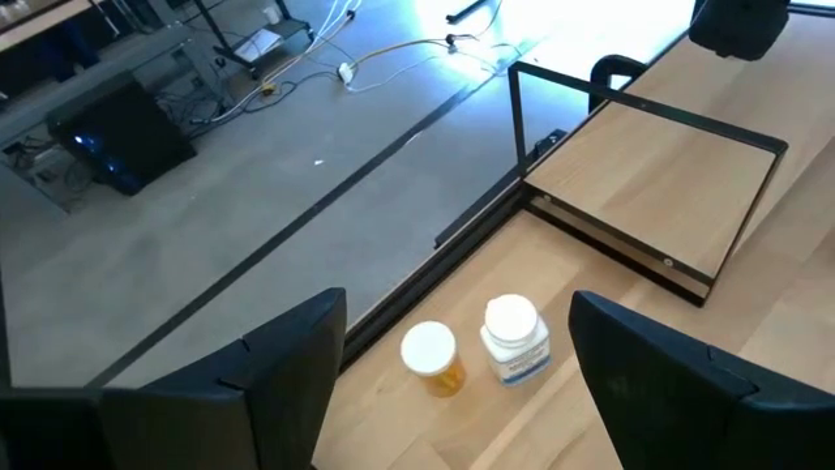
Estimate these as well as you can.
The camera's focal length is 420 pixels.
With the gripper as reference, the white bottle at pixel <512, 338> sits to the right.
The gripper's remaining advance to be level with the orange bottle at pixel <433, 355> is 0.185 metres.
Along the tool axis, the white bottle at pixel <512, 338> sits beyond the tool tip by 0.168 metres.
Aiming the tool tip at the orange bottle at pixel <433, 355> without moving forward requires 0.001 metres to the left and 0.144 metres down.
